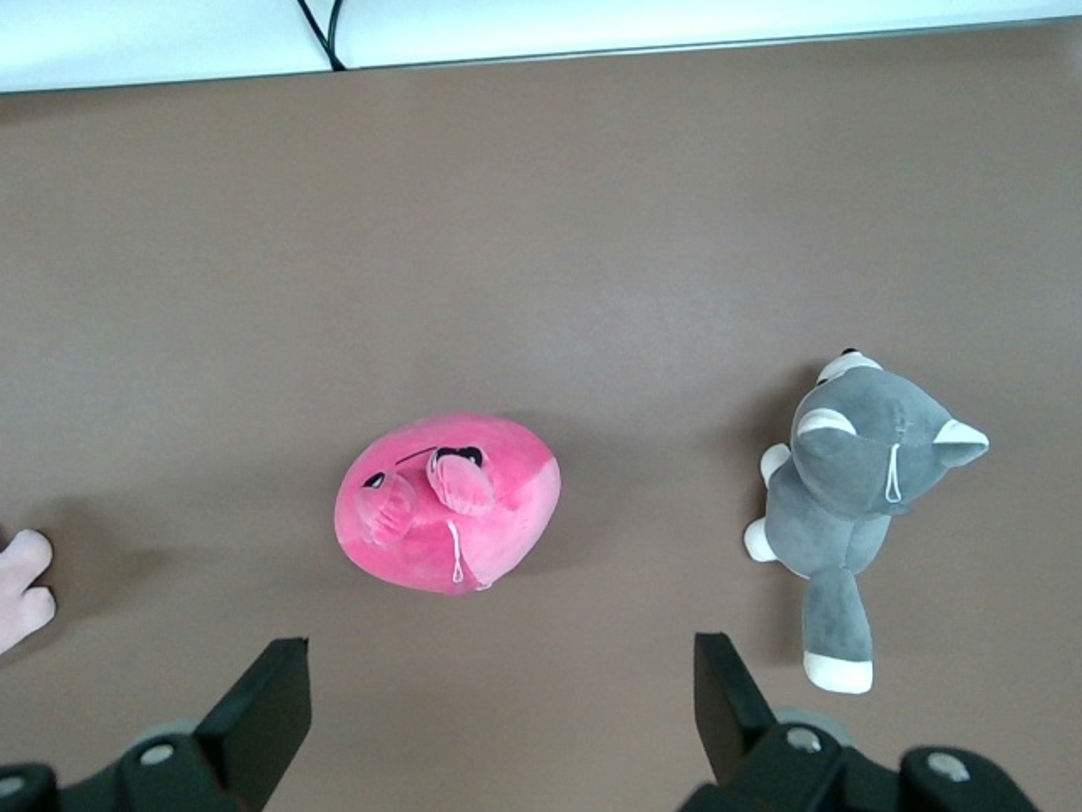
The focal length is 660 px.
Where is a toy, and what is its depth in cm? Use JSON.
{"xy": [445, 503], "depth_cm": 46.0}
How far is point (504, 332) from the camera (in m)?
0.62
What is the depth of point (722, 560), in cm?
62.9
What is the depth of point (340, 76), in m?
0.62
